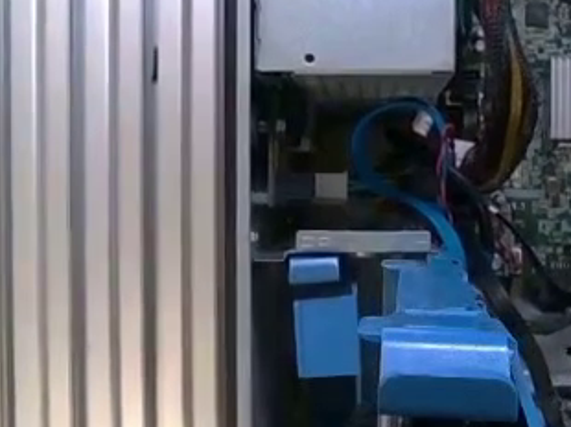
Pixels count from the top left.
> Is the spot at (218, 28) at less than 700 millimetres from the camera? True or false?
true
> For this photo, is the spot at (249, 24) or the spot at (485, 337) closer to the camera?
the spot at (485, 337)
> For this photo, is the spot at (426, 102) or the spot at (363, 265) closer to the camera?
the spot at (363, 265)
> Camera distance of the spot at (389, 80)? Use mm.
239 millimetres
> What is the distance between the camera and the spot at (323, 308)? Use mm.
239 millimetres
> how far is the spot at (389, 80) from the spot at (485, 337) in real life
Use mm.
146 millimetres
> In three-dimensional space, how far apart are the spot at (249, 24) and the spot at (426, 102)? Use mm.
89 millimetres
